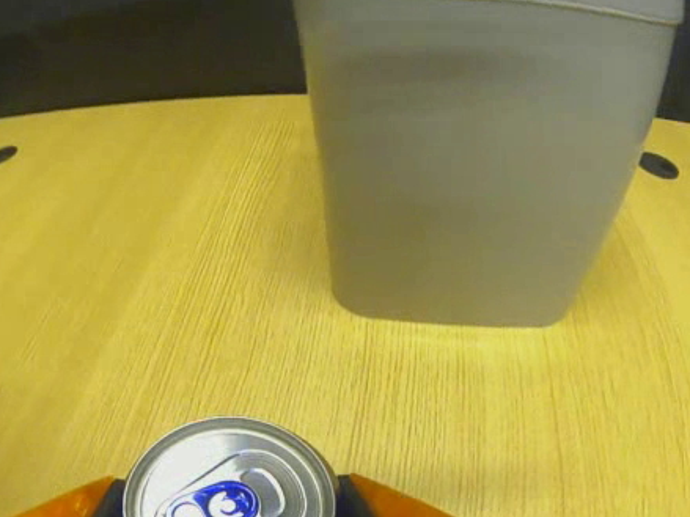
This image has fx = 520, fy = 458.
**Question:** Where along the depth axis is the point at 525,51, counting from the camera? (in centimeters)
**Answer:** Roughly 18.5 cm.

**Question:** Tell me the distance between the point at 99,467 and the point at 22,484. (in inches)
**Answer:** Looks like 2.1 in.

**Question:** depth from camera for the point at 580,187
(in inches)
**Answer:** About 9.2 in from the camera.

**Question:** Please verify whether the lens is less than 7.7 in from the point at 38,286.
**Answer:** no

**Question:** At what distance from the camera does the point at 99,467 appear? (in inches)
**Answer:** Maybe 9.1 in.

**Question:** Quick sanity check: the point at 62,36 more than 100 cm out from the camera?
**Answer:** no

